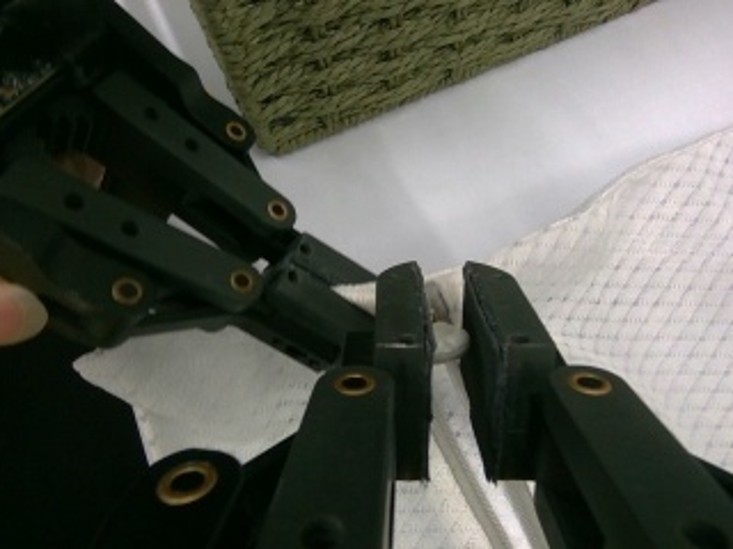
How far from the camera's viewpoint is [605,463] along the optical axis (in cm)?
6.0

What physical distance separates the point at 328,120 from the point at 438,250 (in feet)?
0.228

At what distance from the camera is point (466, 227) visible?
0.632ft

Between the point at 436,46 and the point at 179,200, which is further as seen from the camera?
the point at 436,46

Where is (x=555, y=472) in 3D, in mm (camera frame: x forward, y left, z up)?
(76, -29, -31)

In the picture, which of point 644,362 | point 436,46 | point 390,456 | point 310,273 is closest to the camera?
point 390,456

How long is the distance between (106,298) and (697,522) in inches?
3.21

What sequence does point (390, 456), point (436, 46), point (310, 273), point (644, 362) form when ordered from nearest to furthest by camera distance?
point (390, 456) → point (310, 273) → point (644, 362) → point (436, 46)

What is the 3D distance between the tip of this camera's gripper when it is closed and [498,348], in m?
0.029

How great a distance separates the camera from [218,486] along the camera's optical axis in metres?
0.065

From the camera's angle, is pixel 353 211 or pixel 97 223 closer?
pixel 97 223

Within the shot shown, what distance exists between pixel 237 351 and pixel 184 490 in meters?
0.101

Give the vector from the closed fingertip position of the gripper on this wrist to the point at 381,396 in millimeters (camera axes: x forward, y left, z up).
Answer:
(-34, 14, -13)

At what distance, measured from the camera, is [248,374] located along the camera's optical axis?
16.7 centimetres

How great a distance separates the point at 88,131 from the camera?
9.5 centimetres

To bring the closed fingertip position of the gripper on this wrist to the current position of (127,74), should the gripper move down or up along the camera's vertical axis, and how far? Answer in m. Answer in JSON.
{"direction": "up", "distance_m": 0.044}

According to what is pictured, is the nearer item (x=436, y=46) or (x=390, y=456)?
(x=390, y=456)

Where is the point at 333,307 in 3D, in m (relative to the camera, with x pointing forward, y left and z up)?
(0.100, 0.006, -0.007)

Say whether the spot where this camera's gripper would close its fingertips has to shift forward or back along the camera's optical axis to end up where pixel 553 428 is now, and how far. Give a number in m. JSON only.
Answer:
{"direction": "back", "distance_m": 0.038}

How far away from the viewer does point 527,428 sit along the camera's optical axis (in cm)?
8.3

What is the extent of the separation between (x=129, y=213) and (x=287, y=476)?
0.049m

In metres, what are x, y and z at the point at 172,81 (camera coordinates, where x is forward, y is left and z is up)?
(0.098, 0.037, 0.037)

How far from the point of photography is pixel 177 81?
0.099 meters

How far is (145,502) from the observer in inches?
2.46

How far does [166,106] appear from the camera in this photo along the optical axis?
0.097m

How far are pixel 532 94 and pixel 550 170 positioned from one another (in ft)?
0.129
